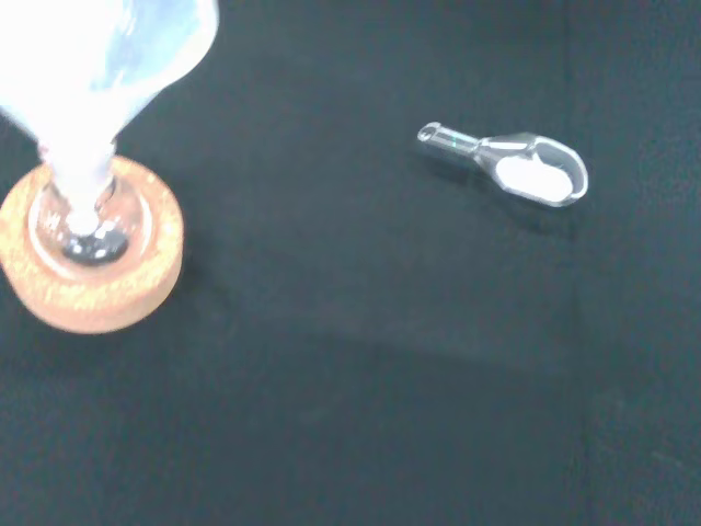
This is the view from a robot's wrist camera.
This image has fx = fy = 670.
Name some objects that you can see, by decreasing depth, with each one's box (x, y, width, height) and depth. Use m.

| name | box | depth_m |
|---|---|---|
| glass weighing funnel | [417, 123, 171, 84] | 0.413 |
| white powder | [496, 156, 77, 46] | 0.412 |
| white powder | [66, 211, 34, 26] | 0.283 |
| round-bottom glass flask | [27, 144, 126, 137] | 0.283 |

